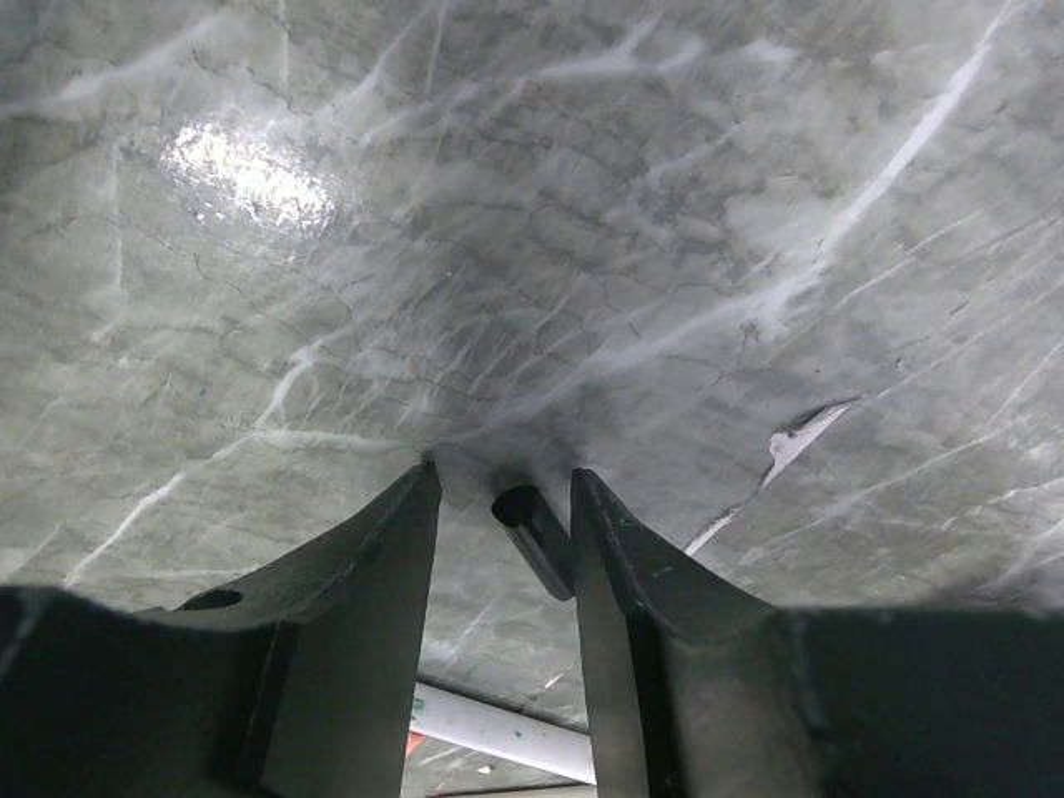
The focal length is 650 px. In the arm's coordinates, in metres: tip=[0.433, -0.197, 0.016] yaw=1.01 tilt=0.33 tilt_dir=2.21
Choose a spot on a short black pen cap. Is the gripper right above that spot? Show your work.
Short black pen cap: at (536, 539)
Spot straight below the gripper: (503, 471)
Gap right in the image: about 0.007 m
Gap up in the image: about -0.013 m
Image right, in the arm's axes = (cos(yaw), sin(yaw)) = (cos(1.01), sin(1.01)) = (0.532, 0.847)
Image up, in the arm's axes = (-sin(yaw), cos(yaw)) = (-0.847, 0.532)
Move = gap right * image right + gap up * image up = 0.007 * (0.532, 0.847) + (-0.013) * (-0.847, 0.532) = (0.015, -0.001) m
Target = tip + move = (0.433, -0.197) + (0.015, -0.001) = (0.448, -0.198) m
Length of the move = sqrt(0.015^2 + (-0.001)^2) = 0.015 m
Lined up (within 0.02 m)? 0.015 < 0.02, so yes
